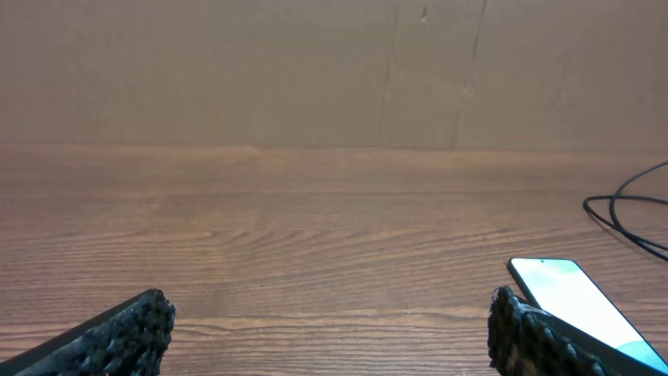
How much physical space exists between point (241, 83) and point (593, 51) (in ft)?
2.024

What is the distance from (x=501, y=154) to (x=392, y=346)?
0.497 metres

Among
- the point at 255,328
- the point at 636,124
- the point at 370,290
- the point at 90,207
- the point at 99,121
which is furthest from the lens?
the point at 636,124

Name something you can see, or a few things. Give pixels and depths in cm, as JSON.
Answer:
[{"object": "brown cardboard wall", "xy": [334, 72], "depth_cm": 57.0}]

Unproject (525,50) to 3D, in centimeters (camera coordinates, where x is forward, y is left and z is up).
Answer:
(58.1, -33.0, 23.9)

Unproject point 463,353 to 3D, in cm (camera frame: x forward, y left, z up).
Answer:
(27.4, -10.5, -13.4)

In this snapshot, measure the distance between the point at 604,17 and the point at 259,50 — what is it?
58.2 centimetres

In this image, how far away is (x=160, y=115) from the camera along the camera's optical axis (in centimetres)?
57.6

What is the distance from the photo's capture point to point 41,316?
0.284 meters

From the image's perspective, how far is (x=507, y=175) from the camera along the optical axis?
0.566 meters

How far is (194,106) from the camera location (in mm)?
574

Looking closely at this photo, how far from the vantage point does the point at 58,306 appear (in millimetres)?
294

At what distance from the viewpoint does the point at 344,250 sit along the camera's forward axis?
380mm

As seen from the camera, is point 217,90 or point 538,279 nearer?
point 538,279

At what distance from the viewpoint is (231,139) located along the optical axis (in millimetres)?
607

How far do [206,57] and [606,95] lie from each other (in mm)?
728

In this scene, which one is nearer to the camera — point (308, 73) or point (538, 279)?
point (538, 279)

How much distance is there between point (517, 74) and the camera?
601mm
